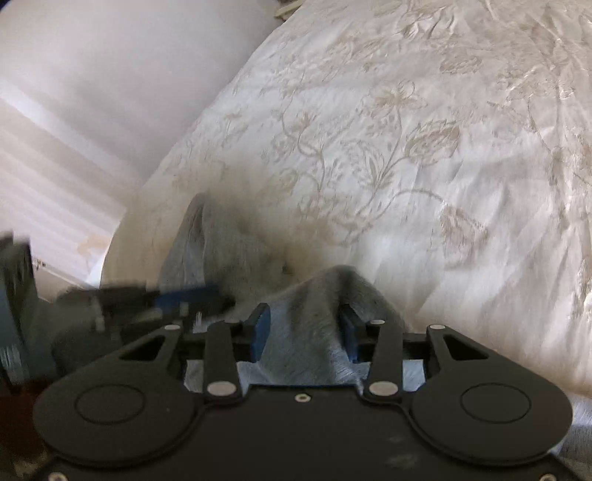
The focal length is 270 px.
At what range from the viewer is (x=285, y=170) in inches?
13.48

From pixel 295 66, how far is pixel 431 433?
0.584m

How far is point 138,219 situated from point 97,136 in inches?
31.73

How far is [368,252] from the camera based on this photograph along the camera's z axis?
0.223m

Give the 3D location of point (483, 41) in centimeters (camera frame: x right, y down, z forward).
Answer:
(23.6, -26.2, 22.2)

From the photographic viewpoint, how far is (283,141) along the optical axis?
37.4 centimetres

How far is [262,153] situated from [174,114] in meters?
1.056

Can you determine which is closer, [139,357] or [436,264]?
[139,357]

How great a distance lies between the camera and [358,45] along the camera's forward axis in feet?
1.247

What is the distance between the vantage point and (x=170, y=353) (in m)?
0.070

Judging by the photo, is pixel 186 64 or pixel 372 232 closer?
pixel 372 232

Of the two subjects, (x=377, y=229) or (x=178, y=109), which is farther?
(x=178, y=109)

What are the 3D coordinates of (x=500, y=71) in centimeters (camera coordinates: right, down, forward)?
(21.9, -19.0, 19.6)

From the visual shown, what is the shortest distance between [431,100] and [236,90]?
19.54 inches

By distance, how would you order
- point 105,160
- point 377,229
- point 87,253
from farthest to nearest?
point 87,253 → point 105,160 → point 377,229

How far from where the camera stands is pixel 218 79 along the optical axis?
120.4 centimetres

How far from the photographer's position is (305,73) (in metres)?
0.435

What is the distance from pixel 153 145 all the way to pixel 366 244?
1.278 metres

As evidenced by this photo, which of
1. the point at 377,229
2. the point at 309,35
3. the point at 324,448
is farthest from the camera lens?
the point at 309,35

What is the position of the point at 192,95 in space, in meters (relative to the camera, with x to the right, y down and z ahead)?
(-0.527, -0.744, 1.160)

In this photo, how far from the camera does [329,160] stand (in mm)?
302

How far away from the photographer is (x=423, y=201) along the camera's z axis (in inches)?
8.40

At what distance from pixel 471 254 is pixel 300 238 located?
0.529 feet
